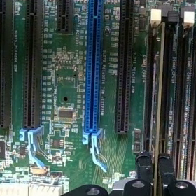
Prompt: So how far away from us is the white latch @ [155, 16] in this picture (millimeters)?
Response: 163 millimeters.

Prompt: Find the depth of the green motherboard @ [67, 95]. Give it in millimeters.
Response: 194 millimeters.

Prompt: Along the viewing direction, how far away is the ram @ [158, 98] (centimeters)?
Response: 18.1 centimeters.

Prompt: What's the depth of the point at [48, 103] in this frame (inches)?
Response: 7.7 inches.

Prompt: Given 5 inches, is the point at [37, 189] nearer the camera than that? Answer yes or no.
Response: No.

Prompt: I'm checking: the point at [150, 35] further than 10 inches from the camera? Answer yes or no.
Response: No.

